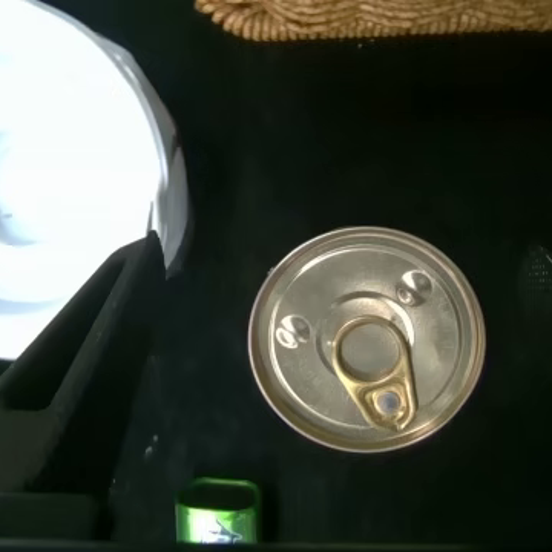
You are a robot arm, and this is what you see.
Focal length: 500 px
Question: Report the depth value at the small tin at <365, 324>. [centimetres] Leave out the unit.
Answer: 13.9

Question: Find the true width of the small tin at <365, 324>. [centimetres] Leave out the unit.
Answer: 6.6

